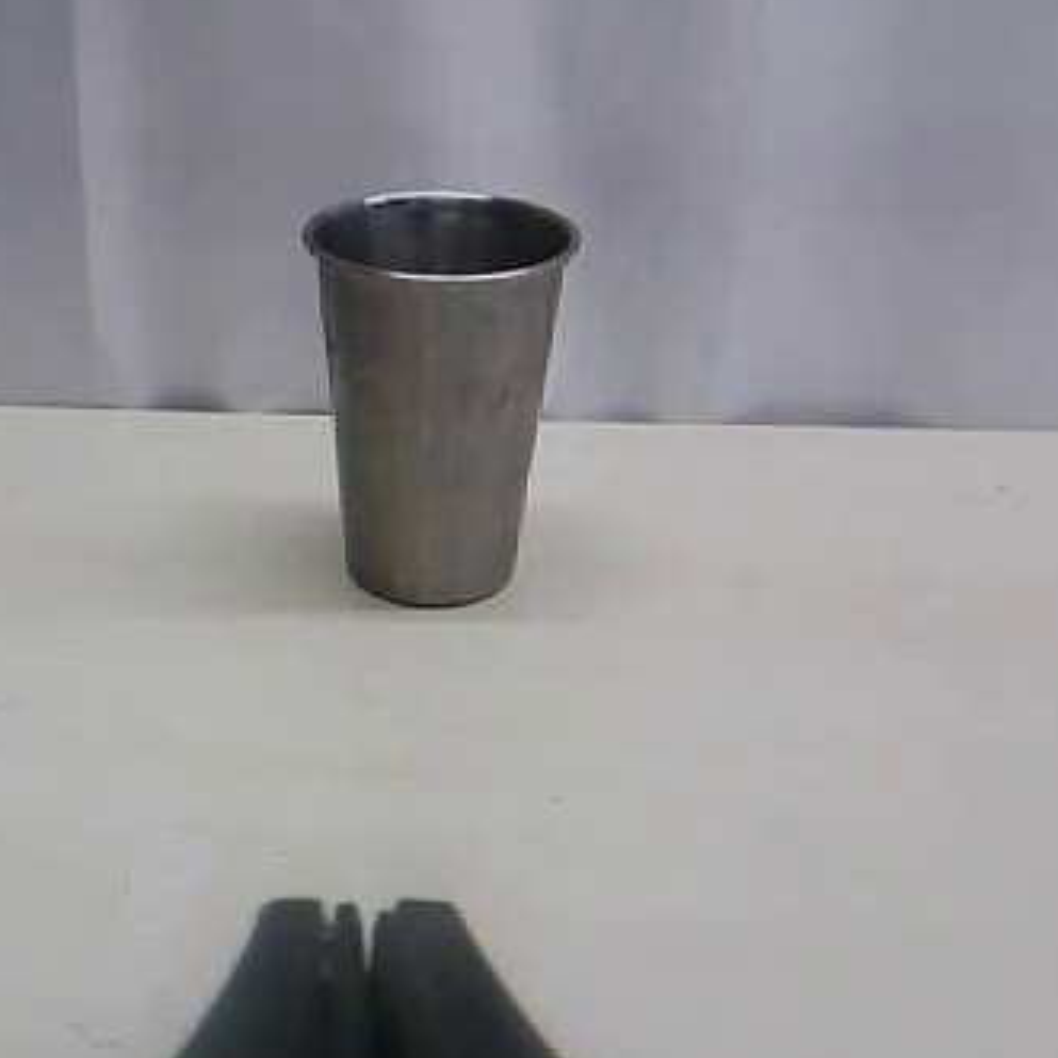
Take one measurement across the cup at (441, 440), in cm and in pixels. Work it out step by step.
Actual span: about 14.7 cm
Edges: (441, 193), (441, 605)
Span in the image = 605 - 193 = 412 px
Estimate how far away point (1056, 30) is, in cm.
60.4
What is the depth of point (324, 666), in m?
0.520
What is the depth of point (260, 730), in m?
0.488
